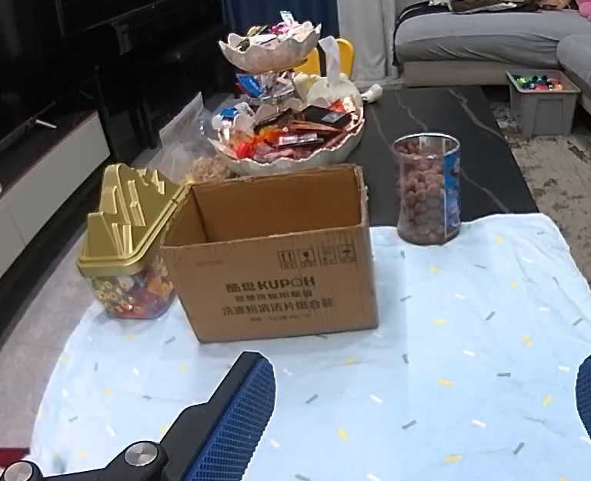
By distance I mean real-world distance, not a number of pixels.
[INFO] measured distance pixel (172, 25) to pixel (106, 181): 1.89 m
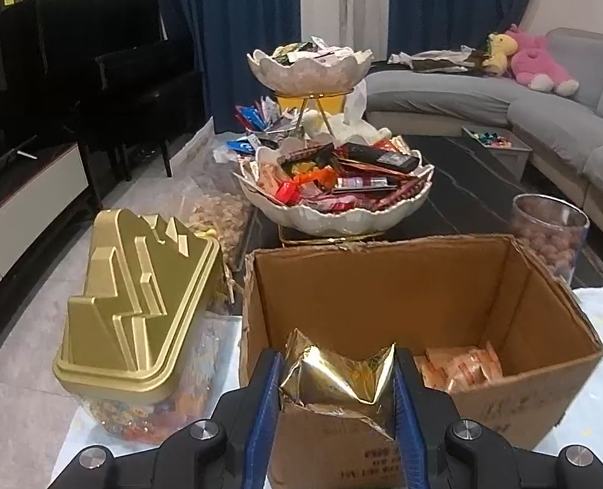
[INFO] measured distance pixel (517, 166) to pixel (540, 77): 0.74 m
